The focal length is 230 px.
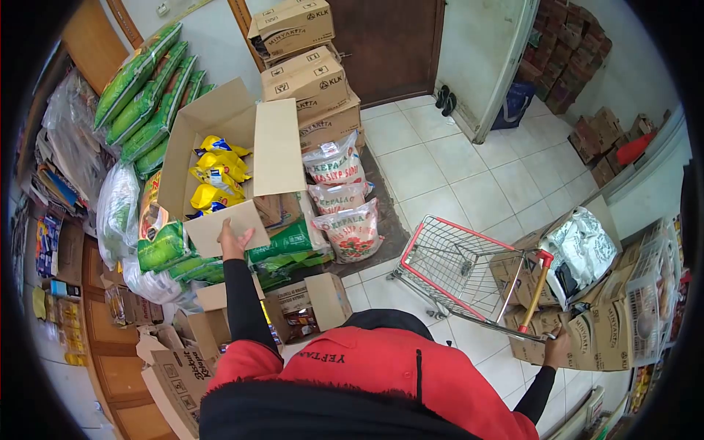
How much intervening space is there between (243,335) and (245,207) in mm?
338

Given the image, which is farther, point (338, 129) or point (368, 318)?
point (338, 129)

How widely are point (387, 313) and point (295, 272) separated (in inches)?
40.23

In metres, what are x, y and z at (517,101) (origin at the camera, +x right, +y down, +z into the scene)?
(1.509, -1.064, 1.474)

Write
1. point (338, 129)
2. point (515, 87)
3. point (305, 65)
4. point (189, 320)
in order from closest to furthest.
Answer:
1. point (189, 320)
2. point (305, 65)
3. point (338, 129)
4. point (515, 87)

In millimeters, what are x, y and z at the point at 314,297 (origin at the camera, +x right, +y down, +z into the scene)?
(-177, 351, 915)

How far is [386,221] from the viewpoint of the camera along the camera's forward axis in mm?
1496

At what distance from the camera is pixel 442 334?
3.948ft

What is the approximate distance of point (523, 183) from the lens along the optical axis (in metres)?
1.522

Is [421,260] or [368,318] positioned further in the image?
[421,260]

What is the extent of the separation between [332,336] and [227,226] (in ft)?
1.242

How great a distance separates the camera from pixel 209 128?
2.549 ft

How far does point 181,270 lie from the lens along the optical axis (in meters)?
0.763

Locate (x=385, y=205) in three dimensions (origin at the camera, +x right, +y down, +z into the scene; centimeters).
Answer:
(20.8, -7.2, 151.6)

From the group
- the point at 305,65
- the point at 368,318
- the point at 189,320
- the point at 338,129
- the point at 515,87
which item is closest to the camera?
the point at 368,318

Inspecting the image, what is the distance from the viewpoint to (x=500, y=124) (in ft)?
5.283

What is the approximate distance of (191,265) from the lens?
764 mm

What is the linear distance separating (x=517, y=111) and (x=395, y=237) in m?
1.680

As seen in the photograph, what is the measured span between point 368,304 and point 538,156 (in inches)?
85.30

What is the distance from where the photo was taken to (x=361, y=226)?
1.120 m

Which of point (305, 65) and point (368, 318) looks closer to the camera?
point (368, 318)

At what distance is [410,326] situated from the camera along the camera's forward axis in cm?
42.9

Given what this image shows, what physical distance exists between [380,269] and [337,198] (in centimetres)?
50.2
